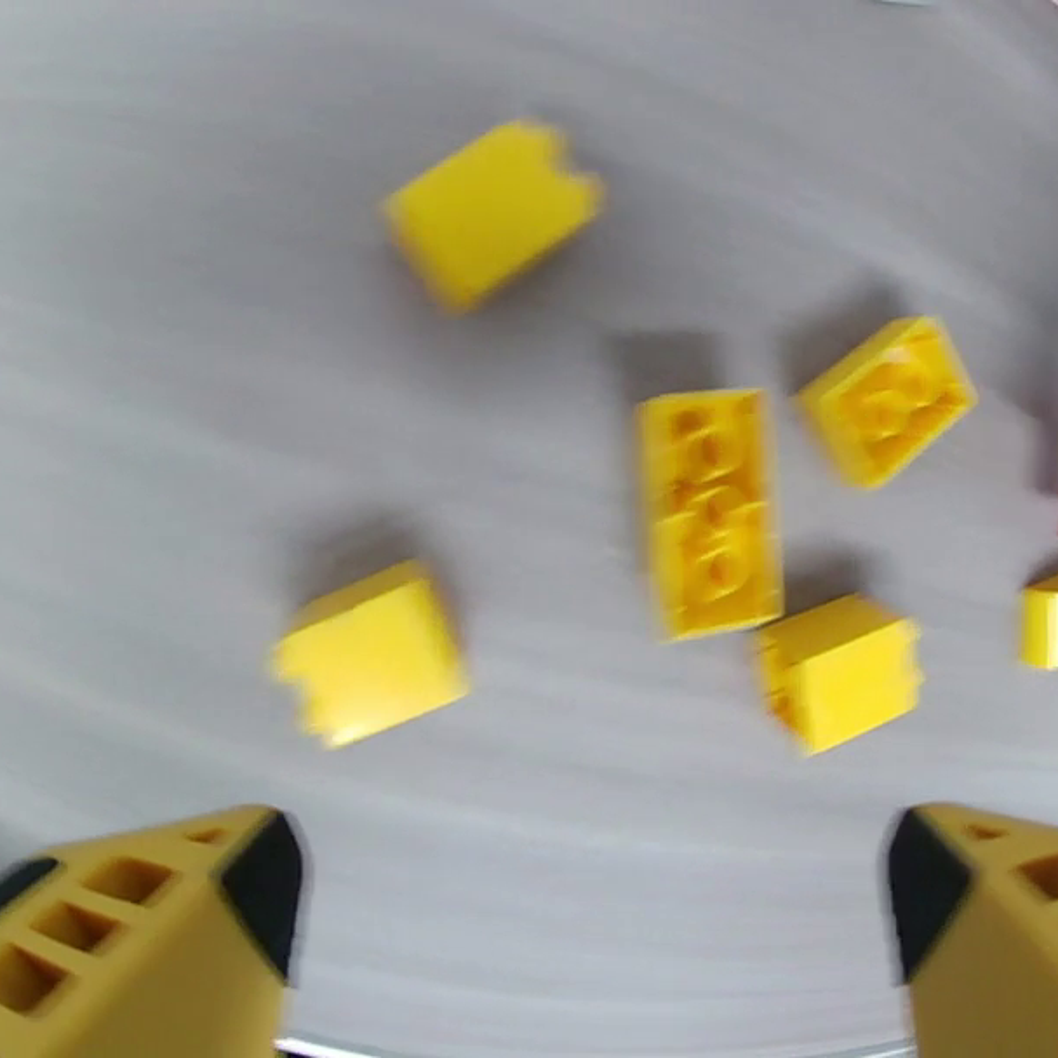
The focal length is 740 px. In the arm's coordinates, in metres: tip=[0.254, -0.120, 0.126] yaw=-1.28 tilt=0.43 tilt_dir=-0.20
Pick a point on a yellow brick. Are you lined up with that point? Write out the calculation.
Yellow brick: at (488, 211)
Going straight down, the gripper lands at: (485, 641)
Offset right in the picture ≈ -0.003 m
Offset up in the picture ≈ 0.112 m
Picture right, in the arm's axes = (cos(yaw), sin(yaw)) = (cos(-1.28), sin(-1.28)) = (0.287, -0.958)
Picture up, in the arm's axes = (-sin(yaw), cos(yaw)) = (0.958, 0.287)
Move = offset right × picture right + offset up × picture up = -0.003 × (0.287, -0.958) + 0.112 × (0.958, 0.287) = (0.106, 0.035) m
New position = tip + move = (0.254, -0.120) + (0.106, 0.035) = (0.360, -0.085) m
Distance to move = √(0.106² + 0.035²) = 0.112 m
Lined up (within 0.02 m)? 0.112 ≥ 0.02, so no
